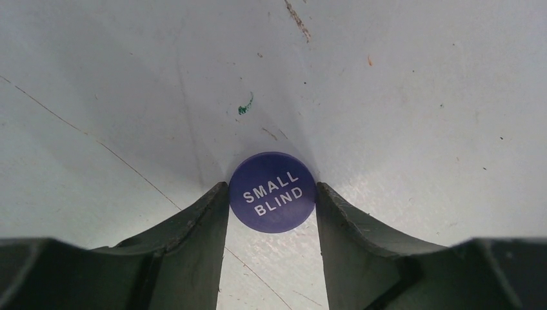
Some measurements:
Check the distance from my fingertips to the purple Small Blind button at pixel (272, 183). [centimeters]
0.4 centimeters
